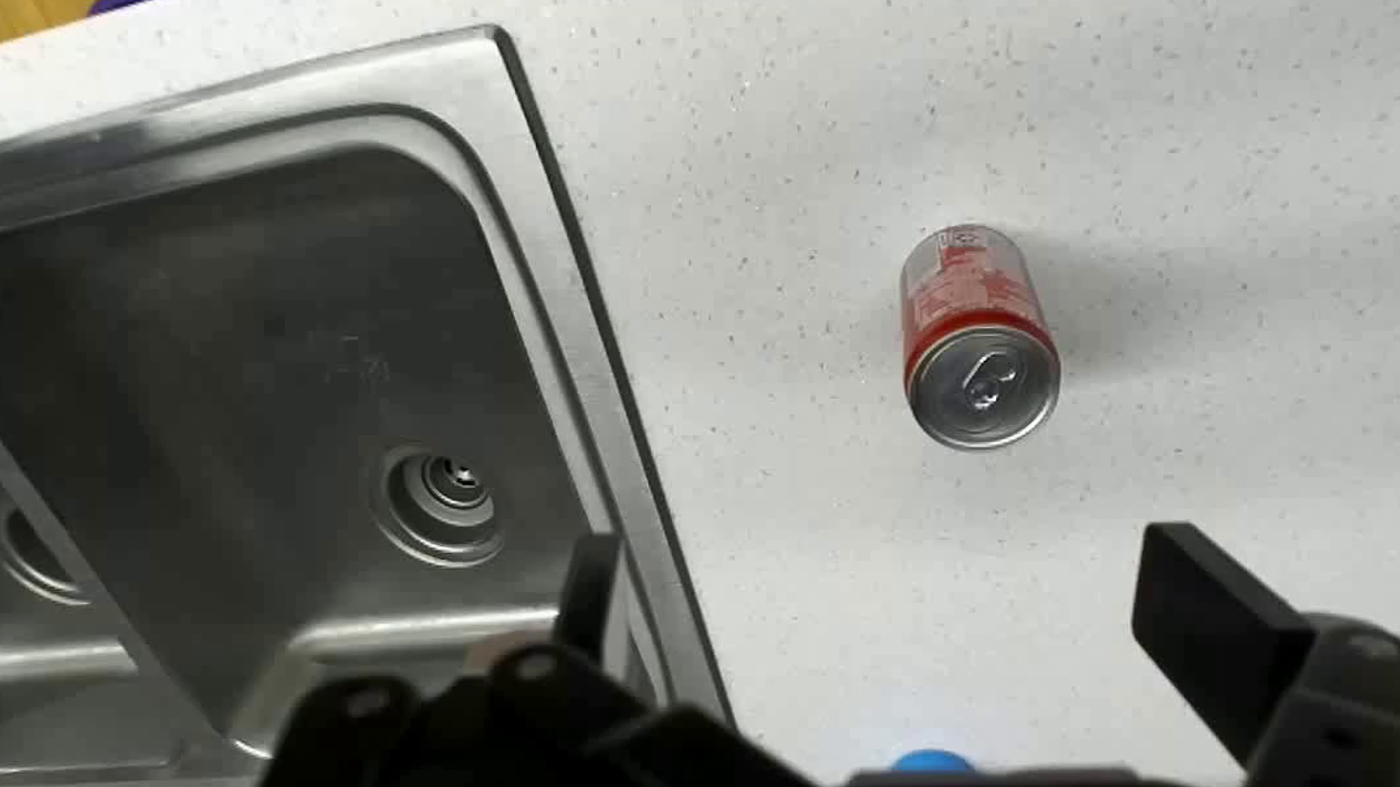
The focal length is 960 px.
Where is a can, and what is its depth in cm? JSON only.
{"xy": [981, 353], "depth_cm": 35.8}
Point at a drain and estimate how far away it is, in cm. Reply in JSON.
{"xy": [434, 503], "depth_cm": 75.3}
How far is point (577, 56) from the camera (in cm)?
41.9
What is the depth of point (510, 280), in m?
0.48
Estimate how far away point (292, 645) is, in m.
0.81
